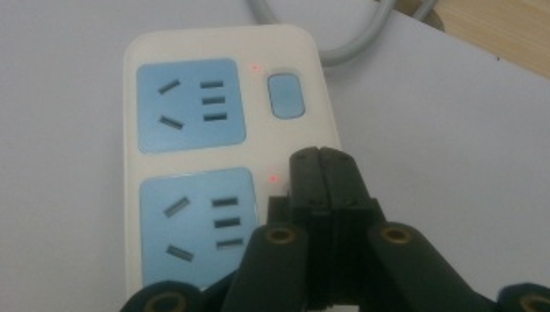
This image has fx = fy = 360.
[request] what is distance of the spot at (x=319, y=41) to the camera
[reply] ~172 mm
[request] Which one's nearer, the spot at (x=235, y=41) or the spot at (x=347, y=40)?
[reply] the spot at (x=235, y=41)
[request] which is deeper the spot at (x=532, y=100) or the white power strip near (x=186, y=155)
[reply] the spot at (x=532, y=100)
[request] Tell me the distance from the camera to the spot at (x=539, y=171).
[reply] ~156 mm
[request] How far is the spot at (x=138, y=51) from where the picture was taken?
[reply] ~128 mm
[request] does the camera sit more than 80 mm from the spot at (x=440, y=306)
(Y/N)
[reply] N
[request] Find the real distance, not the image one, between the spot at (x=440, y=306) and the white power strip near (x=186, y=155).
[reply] ~85 mm
